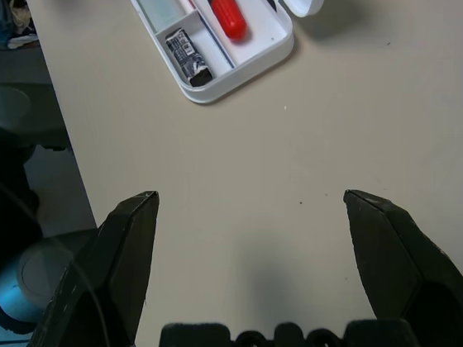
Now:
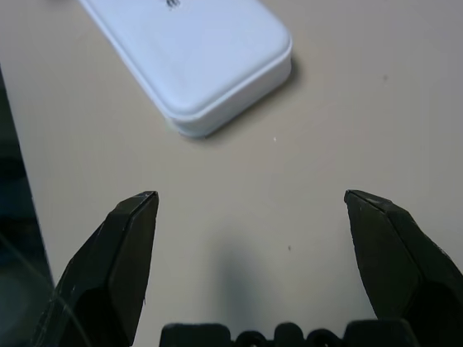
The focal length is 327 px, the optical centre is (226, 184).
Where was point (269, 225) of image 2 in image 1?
[276, 185]
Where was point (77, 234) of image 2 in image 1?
[114, 198]
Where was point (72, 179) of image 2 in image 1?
[108, 154]
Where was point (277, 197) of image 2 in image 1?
[283, 160]
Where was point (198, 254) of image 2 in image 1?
[215, 212]
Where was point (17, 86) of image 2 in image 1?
[60, 78]
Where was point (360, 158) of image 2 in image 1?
[358, 123]
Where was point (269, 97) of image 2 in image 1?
[275, 74]
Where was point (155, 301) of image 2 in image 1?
[180, 251]
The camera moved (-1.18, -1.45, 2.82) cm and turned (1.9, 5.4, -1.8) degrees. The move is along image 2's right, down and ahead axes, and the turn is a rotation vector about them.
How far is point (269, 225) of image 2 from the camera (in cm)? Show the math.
In image 1: (276, 185)
Lens distortion: small
Without the rotation = (276, 185) rotated by (-1.9, -5.4, 1.8) degrees = (245, 197)
Disparity in y = 197 - 225 = -28 px
Pixels from centre = 197 - 184 = 13 px
Depth = (focal length * move down - pixels from centre * move ahead) / disparity = (327 * (-1.45) - 13 * 2.82) / (-28) = (-474.15 - 36.66) / (-28) = -510.81 / (-28) = 18.2 cm
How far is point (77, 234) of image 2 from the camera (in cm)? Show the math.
In image 1: (114, 198)
Lens distortion: small
Without the rotation = (114, 198) rotated by (-1.9, -5.4, 1.8) degrees = (77, 205)
Disparity in y = 205 - 234 = -29 px
Pixels from centre = 205 - 184 = 21 px
Depth = (focal length * move down - pixels from centre * move ahead) / disparity = (327 * (-1.45) - 21 * 2.82) / (-29) = (-474.15 - 59.22) / (-29) = -533.37 / (-29) = 18.4 cm
